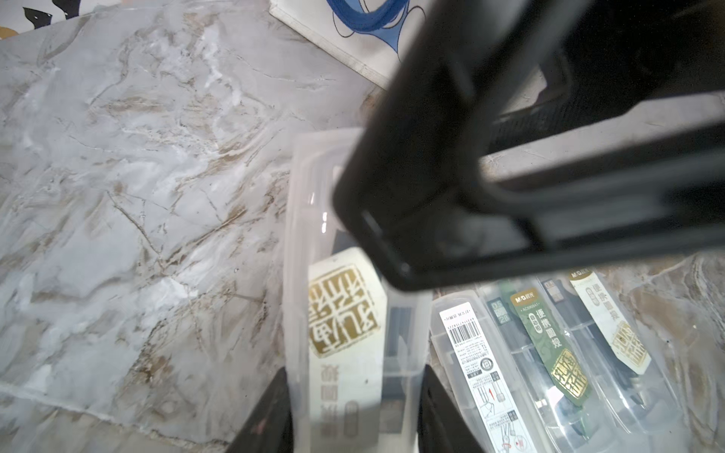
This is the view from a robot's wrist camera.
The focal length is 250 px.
I need the depth offset of pixel 130,124 relative to pixel 120,248, please. [inches]

Seen from the camera, pixel 130,124 lies further off than pixel 120,248 by about 1.9in.

From the camera's point of view, is pixel 240,74 more than 20in away? (Y/N)

N

checking depth order, pixel 57,111 or pixel 590,339 nearer the camera?

When pixel 57,111 and pixel 590,339 are compared by distance to the camera, the closer is pixel 590,339.

Please report the distance between the lens and pixel 214,312. [inches]

In camera coordinates, pixel 214,312 has a depth of 7.9in.

